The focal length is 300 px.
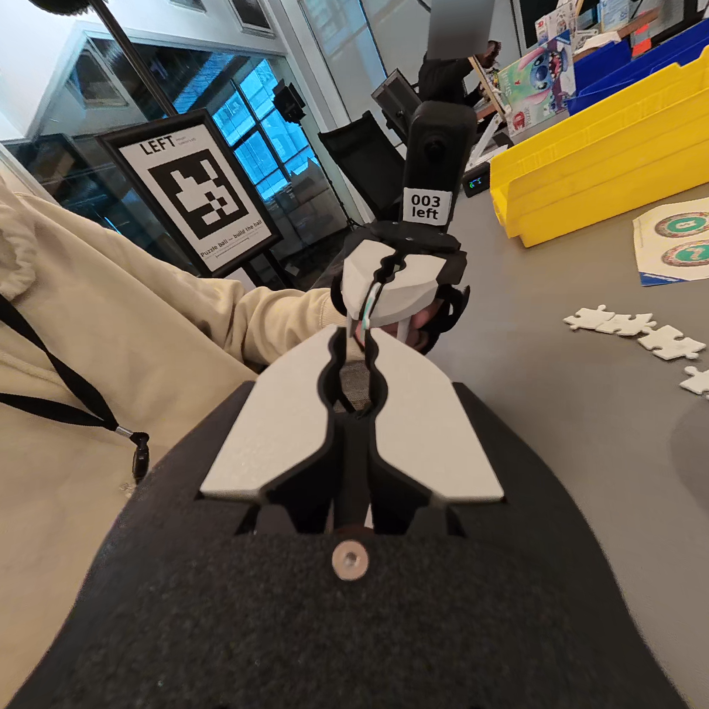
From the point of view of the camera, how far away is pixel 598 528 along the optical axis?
0.17 meters

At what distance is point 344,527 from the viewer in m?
0.24

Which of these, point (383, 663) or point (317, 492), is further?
point (317, 492)

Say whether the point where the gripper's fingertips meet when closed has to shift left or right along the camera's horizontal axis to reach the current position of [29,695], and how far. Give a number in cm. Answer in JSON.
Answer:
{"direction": "left", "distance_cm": 4.2}

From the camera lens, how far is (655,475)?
171 millimetres

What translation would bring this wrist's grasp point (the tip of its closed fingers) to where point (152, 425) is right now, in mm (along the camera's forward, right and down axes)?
(179, -218, 88)

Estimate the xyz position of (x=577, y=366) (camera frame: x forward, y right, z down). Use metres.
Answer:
(0.249, 0.187, 0.010)

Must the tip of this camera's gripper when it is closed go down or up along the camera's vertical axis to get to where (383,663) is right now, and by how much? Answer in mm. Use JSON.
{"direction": "down", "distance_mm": 51}

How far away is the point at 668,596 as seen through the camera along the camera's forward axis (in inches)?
5.35

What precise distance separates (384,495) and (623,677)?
0.04 metres

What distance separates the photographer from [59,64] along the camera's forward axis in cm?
216.5

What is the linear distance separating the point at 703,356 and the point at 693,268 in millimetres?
116

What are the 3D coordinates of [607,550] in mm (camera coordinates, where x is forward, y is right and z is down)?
(157, 133, 103)

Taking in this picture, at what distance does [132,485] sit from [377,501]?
12.36 inches

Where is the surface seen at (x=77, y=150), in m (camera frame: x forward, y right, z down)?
(3.048, -2.836, -2.094)

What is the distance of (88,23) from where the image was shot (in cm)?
203.8

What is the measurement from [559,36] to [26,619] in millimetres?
1758

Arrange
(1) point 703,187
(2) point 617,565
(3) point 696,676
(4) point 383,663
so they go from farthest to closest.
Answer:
(1) point 703,187, (2) point 617,565, (3) point 696,676, (4) point 383,663

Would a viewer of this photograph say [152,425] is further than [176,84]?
No

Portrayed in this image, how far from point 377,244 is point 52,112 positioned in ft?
13.51

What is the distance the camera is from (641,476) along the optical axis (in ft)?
0.57

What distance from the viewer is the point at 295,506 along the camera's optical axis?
0.226 ft

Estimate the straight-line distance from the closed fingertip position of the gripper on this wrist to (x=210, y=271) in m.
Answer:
0.66

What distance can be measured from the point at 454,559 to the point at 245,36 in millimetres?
5073

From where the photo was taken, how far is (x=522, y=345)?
298 millimetres

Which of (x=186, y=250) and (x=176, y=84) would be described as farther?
(x=176, y=84)

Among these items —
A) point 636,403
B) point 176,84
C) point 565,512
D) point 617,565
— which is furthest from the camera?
point 176,84
